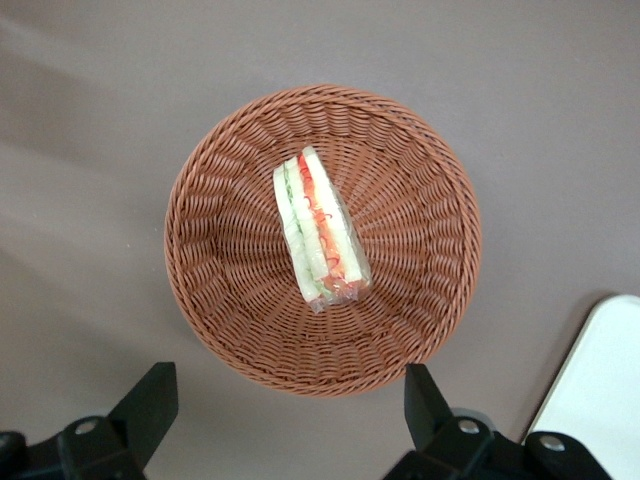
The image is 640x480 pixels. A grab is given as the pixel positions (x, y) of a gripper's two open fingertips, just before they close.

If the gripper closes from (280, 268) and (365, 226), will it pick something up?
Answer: Yes

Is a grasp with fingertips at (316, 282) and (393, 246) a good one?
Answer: No

